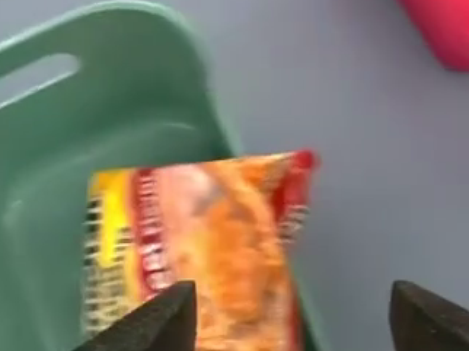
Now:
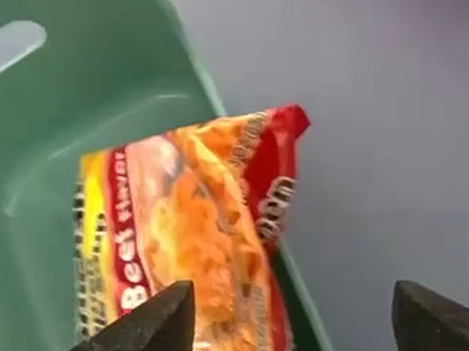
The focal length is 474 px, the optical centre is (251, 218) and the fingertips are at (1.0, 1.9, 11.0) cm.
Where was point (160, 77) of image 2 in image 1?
[171, 110]
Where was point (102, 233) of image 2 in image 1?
[126, 245]
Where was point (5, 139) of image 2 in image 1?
[15, 153]
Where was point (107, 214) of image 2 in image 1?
[132, 229]
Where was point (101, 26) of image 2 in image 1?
[129, 64]
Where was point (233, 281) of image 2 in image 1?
[257, 288]
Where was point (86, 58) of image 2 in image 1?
[108, 89]
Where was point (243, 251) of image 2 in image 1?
[268, 264]
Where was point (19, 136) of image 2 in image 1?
[28, 151]
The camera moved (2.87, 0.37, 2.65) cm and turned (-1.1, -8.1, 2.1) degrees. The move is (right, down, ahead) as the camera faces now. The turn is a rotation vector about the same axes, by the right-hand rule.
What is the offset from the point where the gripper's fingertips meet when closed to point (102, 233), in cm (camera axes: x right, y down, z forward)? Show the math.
In image 1: (126, 245)
Lens distortion: small
Corrected for the turn = (126, 245) rotated by (1.1, 8.1, -2.1) degrees = (196, 239)
Disparity in x = 196 - 102 = 94 px
Pixels from centre = 196 - 251 = -55 px
Depth = (focal length · move right - pixels from centre · move ahead) / disparity = (474 · 2.87 - (-55) · 2.65) / 94 = (1360.38 - (-145.75)) / 94 = 1506.13 / 94 = 16.0 cm
Right of the camera = (x - centre x) · depth / focal length = (102 - 251) · 16.0 / 474 = -5.0 cm
Down from the camera = (y - centre y) · depth / focal length = (233 - 218) · 16.0 / 474 = 0.5 cm
From the fingertips = (right, down, depth) - fingertips = (-5.0, 0.5, 16.0) - (1.0, 1.9, 11.0) = (-6.0, -1.4, 5.0) cm
If I closed now, would that point be between the fingertips? no
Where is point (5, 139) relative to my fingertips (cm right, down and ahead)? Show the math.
In image 1: (15, 153)
Lens distortion: small
Corrected for the turn = (15, 153) rotated by (1.1, 8.1, -2.1) degrees = (91, 155)
Disparity in x = 91 - 5 = 86 px
Pixels from centre = 91 - 251 = -160 px
Depth = (focal length · move right - pixels from centre · move ahead) / disparity = (474 · 2.87 - (-160) · 2.65) / 86 = (1360.38 - (-424)) / 86 = 1784.38 / 86 = 20.7 cm
Right of the camera ≈ -10.9 cm
Down from the camera ≈ -3.5 cm
From the fingertips = (right, down, depth) - fingertips = (-10.9, -3.5, 20.7) - (1.0, 1.9, 11.0) = (-11.9, -5.4, 9.7) cm
If I closed now, would that point be between the fingertips? no
